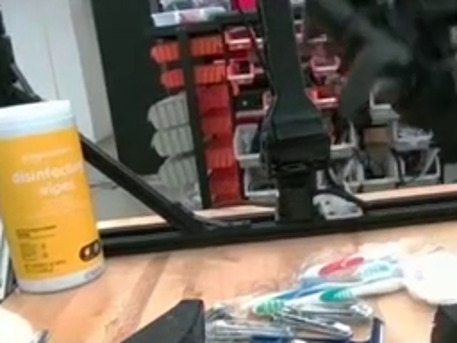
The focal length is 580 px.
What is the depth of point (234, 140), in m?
3.07
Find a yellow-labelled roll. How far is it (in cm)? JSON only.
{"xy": [31, 138], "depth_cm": 62.6}
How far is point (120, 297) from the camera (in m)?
0.64
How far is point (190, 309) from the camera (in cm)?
10.2
